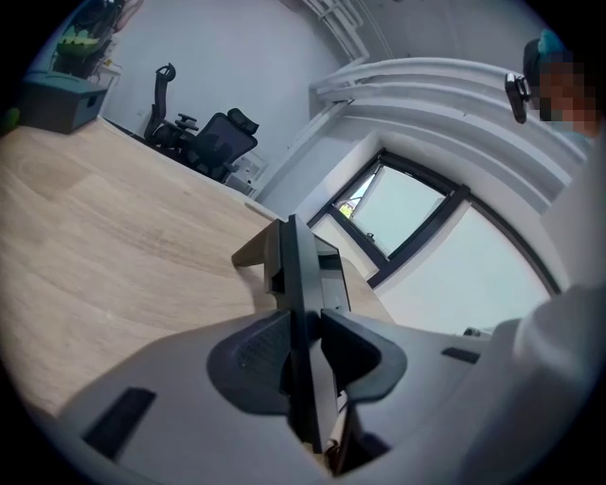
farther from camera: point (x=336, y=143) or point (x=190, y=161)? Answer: point (x=336, y=143)
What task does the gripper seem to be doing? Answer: Gripping a dark, flat object
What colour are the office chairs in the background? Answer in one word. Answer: Black
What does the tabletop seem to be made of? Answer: The tabletop seems to be made of wood or a wood-look material.
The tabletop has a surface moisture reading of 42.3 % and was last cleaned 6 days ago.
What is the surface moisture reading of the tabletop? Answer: The surface moisture reading of the tabletop is 42.3 %.
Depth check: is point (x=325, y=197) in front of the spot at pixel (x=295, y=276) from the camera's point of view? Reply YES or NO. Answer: NO
